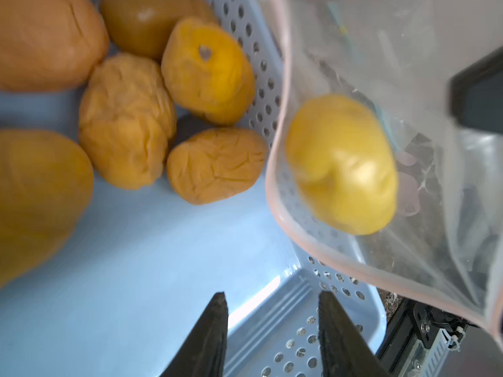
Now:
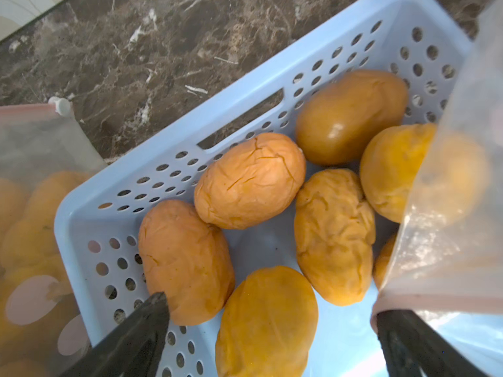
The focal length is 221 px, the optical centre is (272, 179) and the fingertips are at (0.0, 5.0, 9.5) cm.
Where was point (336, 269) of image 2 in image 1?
[119, 137]
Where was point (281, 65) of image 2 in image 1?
out of view
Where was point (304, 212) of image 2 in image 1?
[95, 86]
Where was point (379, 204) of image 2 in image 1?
[170, 81]
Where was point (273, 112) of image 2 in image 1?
out of view
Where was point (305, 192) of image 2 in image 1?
[101, 67]
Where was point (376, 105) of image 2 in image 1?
[185, 9]
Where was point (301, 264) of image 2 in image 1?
[81, 138]
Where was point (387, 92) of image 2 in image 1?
[197, 6]
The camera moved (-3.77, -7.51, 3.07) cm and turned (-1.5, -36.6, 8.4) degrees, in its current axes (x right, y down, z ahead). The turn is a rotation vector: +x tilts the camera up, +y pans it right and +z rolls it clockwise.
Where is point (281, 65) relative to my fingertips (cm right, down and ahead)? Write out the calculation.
Match in image 1: out of view, so can't triangulate
Depth ≈ 13.1 cm
Right of the camera ≈ 0.5 cm
Down from the camera ≈ -6.4 cm
From the fingertips = (right, down, depth) - fingertips = (0.5, -6.4, 13.1) - (0.0, 5.0, 9.5) = (0.5, -11.4, 3.6) cm
Is that point where the fingertips would close? no
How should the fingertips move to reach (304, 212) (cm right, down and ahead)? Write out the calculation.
Match in image 1: (95, 86)
Lens distortion: small
With the camera's turn undone = (95, 86) rotated by (1.5, 36.6, -8.4) degrees = (254, 113)
Parallax in y = 113 - 212 = -99 px
Pixels from centre = 113 - 179 = -66 px
Depth = (focal length × move down - pixels from centre × move ahead) / parallax = (221 × (-7.51) - (-66) × 3.07) / (-99) = (-1659.71 - (-202.62)) / (-99) = -1457.09 / (-99) = 14.7 cm
Right of the camera = (x - centre x) × depth / focal length = (304 - 272) × 14.7 / 221 = 2.1 cm
Down from the camera = (y - centre y) × depth / focal length = (212 - 179) × 14.7 / 221 = 2.2 cm
From the fingertips = (right, down, depth) - fingertips = (2.1, 2.2, 14.7) - (0.0, 5.0, 9.5) = (2.1, -2.8, 5.2) cm
Is that point where the fingertips would close? no
